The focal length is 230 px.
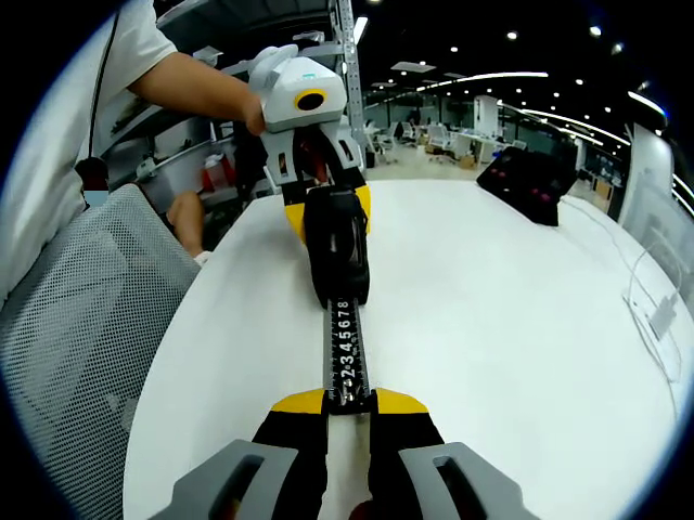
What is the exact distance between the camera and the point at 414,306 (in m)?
0.182

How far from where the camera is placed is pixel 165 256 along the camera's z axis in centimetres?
22.5

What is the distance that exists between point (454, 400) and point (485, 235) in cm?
22.8

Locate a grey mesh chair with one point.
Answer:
(76, 335)

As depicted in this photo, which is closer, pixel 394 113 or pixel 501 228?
pixel 501 228

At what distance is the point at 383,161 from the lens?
3.454 metres

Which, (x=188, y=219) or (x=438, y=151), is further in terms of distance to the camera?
(x=438, y=151)

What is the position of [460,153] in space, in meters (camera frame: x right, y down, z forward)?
(1.959, -2.170, 3.321)

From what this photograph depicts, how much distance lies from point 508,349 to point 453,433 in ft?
0.258

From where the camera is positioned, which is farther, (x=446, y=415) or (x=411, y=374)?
(x=411, y=374)

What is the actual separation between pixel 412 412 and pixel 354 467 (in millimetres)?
53

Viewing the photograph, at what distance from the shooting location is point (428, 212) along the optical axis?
1.062ft

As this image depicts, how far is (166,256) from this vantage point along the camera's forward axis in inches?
8.91

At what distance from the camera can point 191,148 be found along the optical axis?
0.807 meters

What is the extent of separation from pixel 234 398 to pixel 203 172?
4.066 ft

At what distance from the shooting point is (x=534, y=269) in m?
0.204

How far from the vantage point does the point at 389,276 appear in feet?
0.702

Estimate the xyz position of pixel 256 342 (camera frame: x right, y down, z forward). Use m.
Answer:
(-0.073, 0.053, 0.163)
